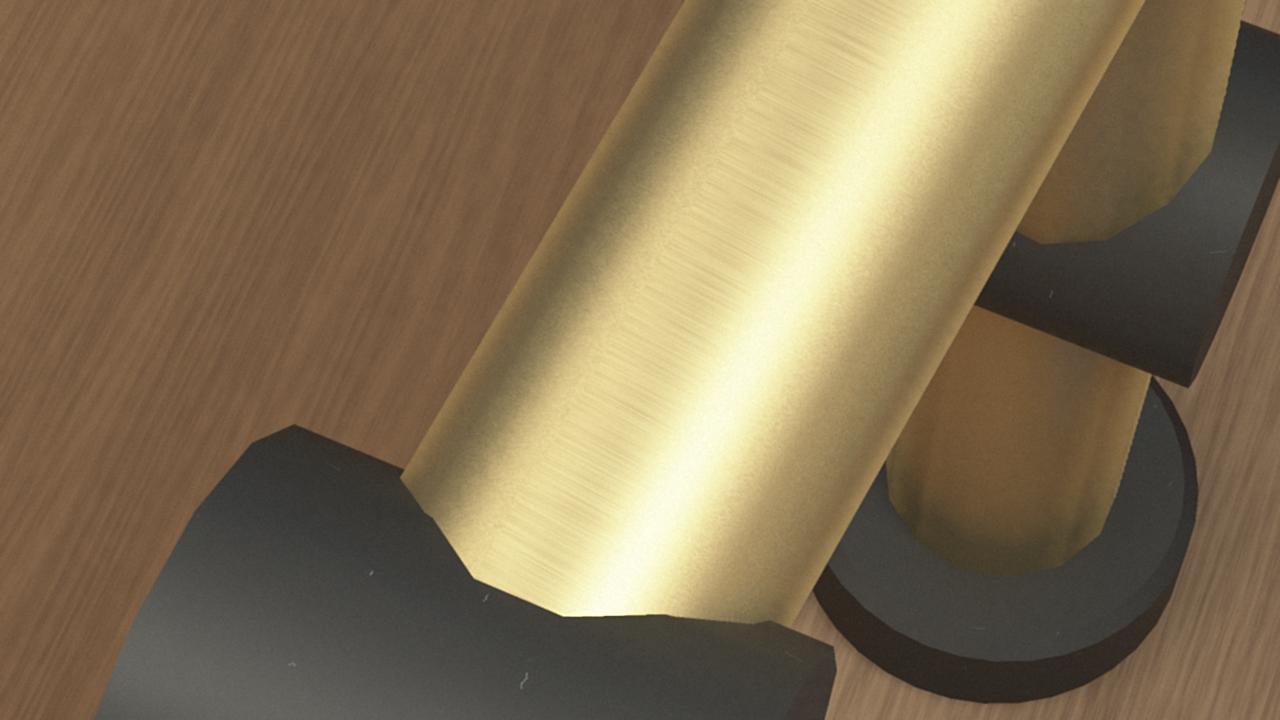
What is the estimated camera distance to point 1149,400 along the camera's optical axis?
2.905 ft

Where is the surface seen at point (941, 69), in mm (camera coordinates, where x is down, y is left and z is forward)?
(-39, -41, 481)

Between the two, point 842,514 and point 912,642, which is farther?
point 912,642

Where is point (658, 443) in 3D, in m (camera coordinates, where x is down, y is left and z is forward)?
(0.011, -0.002, 0.467)

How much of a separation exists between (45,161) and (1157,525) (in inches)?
48.09

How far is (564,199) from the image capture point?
198.3 cm

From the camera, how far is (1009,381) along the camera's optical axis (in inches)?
30.52

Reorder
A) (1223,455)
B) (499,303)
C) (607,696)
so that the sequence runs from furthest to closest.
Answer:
(499,303), (1223,455), (607,696)

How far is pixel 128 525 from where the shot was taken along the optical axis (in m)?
1.889

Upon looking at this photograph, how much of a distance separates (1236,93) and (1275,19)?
284 millimetres

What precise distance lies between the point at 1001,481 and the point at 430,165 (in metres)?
1.199

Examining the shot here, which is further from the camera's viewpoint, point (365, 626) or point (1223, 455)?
point (1223, 455)

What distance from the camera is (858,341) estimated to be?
47.7 centimetres

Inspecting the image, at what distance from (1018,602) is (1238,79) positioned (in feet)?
0.635

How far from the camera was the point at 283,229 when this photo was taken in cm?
197.3

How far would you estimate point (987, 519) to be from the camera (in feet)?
2.746

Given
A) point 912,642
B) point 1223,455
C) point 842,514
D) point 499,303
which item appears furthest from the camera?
point 499,303

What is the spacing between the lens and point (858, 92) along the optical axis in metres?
0.478

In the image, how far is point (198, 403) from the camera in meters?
1.923

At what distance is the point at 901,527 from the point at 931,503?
0.025 meters

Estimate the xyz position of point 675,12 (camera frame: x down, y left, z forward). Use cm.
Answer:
(-19.9, -2.0, 204.1)

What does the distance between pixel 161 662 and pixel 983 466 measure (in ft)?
1.261

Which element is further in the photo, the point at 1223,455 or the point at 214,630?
the point at 1223,455
